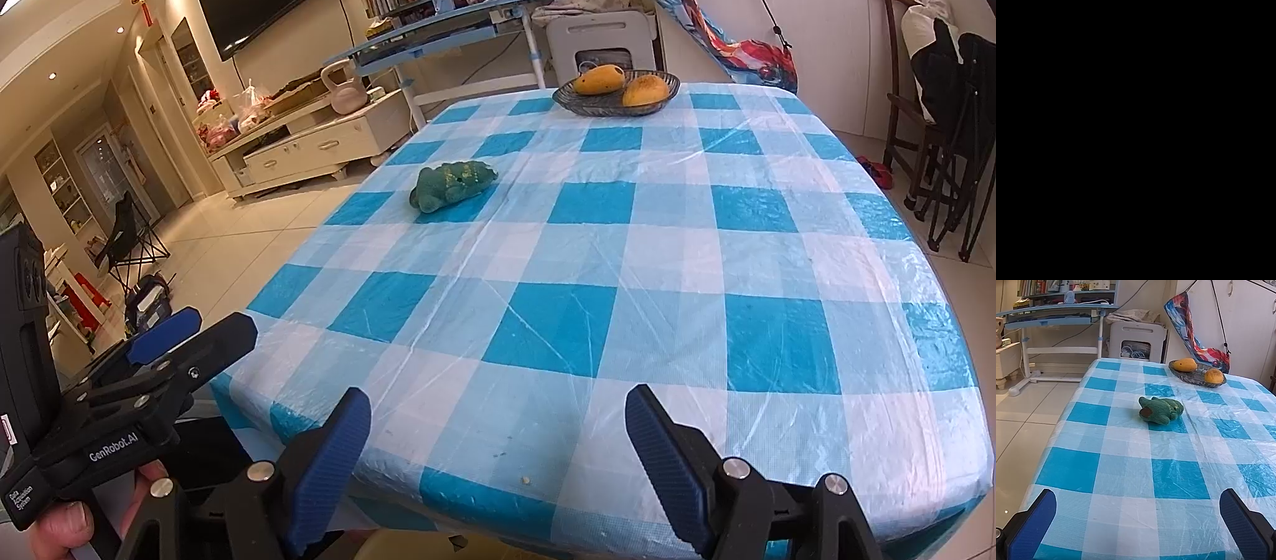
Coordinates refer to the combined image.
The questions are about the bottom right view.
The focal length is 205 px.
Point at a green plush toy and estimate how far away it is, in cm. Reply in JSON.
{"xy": [1160, 410], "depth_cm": 27.7}
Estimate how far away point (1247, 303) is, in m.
1.069
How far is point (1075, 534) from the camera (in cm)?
13.9
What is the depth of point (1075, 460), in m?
0.209
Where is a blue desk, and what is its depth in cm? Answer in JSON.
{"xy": [1059, 315], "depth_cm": 101.4}
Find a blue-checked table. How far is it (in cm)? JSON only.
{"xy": [1171, 470], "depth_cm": 21.4}
